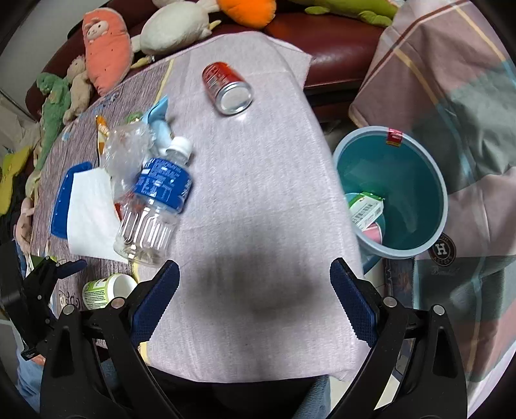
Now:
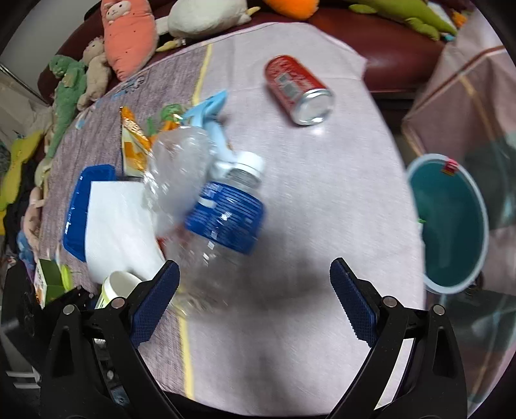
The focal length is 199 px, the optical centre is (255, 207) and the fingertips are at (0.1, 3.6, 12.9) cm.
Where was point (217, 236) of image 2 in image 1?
[149, 192]
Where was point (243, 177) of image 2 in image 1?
[177, 157]
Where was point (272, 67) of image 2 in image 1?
[206, 73]
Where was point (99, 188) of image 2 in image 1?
[79, 177]
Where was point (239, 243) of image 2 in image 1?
[164, 196]
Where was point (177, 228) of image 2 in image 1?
[128, 193]
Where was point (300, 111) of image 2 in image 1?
[221, 102]
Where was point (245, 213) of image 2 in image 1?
[170, 176]
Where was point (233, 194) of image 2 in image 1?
[162, 164]
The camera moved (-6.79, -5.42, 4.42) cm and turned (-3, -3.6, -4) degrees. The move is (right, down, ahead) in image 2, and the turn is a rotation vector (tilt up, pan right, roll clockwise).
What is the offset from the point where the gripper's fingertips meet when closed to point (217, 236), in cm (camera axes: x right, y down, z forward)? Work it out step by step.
In image 1: (149, 192)
Lens distortion: noticeable, but triangulation still works here
Without the rotation = (149, 192) rotated by (3, 3.6, 4) degrees = (166, 175)
Shift in y = 175 - 236 = -61 px
Pixels from centre = 175 - 207 = -32 px
Depth = (focal length · move down - pixels from centre · move ahead) / shift = (199 · (-5.42) - (-32) · 4.42) / (-61) = (-1078.58 - (-141.44)) / (-61) = -937.14 / (-61) = 15.4 cm
Right of the camera = (x - centre x) · depth / focal length = (217 - 255) · 15.4 / 199 = -2.9 cm
Down from the camera = (y - centre y) · depth / focal length = (236 - 207) · 15.4 / 199 = 2.2 cm
Offset = (right, down, depth) - fingertips = (-2.9, 2.2, 15.4) - (0.1, 3.6, 12.9) = (-3.0, -1.4, 2.5) cm
If I closed now, would that point be between the fingertips? no
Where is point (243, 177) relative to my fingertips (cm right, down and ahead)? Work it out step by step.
In image 1: (177, 157)
Lens distortion: too large to triangulate
Depth by eye ≈ 17.7 cm
Right of the camera = (x - centre x) · depth / focal length = (243 - 255) · 17.7 / 199 = -1.1 cm
Down from the camera = (y - centre y) · depth / focal length = (177 - 207) · 17.7 / 199 = -2.7 cm
Offset = (right, down, depth) - fingertips = (-1.1, -2.7, 17.7) - (0.1, 3.6, 12.9) = (-1.2, -6.3, 4.8) cm
If I closed now, would that point be between the fingertips? no
